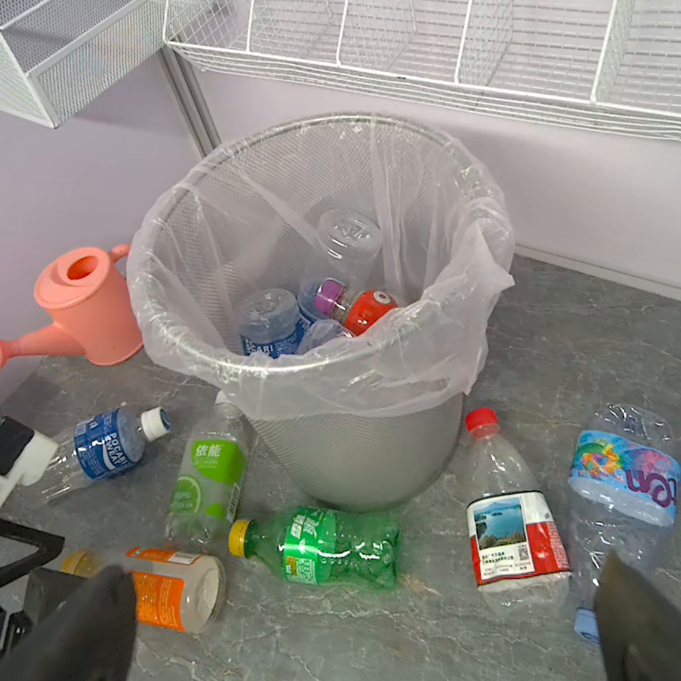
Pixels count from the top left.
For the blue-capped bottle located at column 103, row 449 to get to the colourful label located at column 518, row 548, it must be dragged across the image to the right.
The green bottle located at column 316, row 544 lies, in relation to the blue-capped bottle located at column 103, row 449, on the right side of it in the image.
